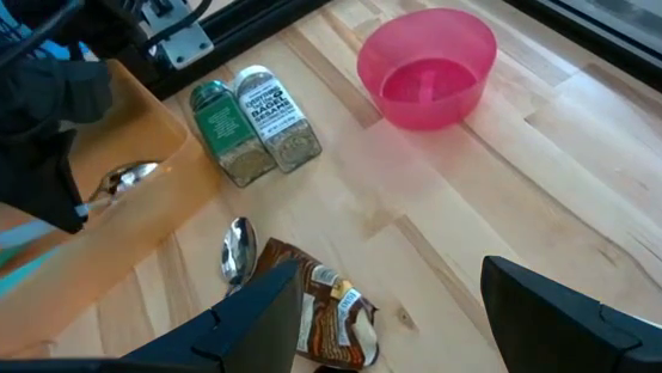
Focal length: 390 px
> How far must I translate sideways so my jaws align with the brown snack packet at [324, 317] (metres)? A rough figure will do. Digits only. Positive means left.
0.04
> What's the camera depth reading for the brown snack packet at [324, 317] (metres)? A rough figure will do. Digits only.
0.26
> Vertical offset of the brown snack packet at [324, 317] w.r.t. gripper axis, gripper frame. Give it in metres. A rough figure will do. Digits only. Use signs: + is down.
0.10
